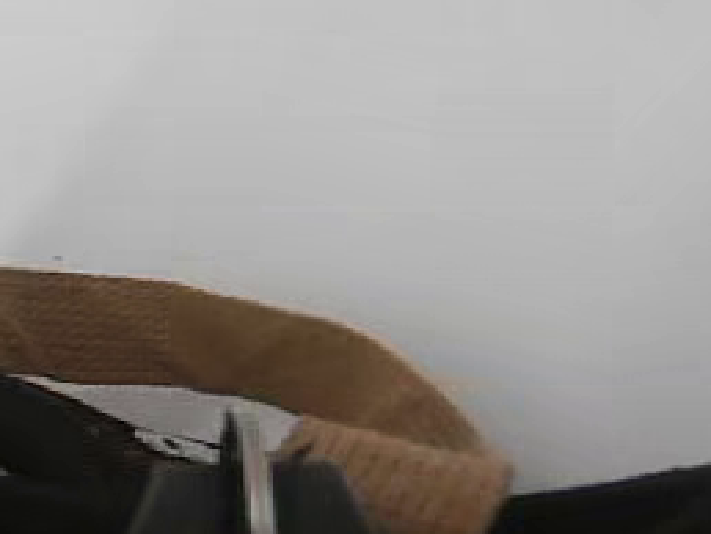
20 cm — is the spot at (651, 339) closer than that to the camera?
No
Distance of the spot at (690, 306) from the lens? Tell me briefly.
I'd estimate 33.8 cm.
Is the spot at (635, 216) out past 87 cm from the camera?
No
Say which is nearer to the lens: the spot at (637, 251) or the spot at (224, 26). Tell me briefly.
Closer: the spot at (637, 251)
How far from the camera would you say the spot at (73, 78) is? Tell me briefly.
About 40.6 cm from the camera.
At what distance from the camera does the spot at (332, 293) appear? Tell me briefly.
It's roughly 36.0 cm from the lens.
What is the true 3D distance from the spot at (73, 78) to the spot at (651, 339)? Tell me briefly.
I get 18.8 cm.
